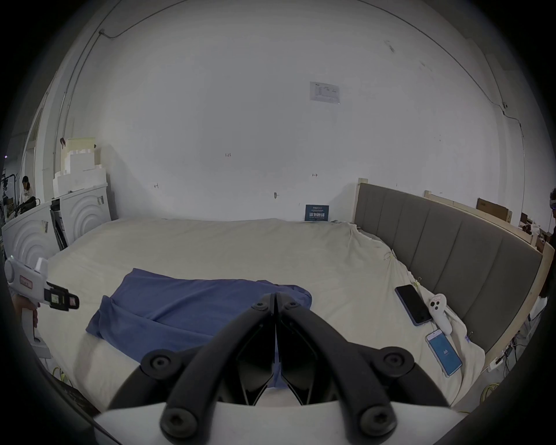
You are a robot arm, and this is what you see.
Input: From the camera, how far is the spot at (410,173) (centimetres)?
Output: Roughly 109.8 centimetres
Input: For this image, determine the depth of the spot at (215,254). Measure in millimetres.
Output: Roughly 652 millimetres
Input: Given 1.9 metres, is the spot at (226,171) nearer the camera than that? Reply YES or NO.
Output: YES
